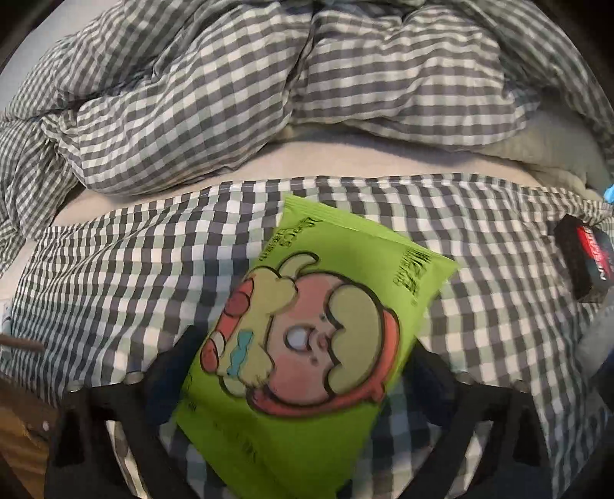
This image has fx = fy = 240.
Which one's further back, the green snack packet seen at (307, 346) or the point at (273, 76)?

the point at (273, 76)

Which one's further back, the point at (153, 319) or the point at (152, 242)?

the point at (152, 242)

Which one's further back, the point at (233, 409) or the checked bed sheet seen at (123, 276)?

the checked bed sheet seen at (123, 276)

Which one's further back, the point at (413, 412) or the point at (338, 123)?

the point at (338, 123)

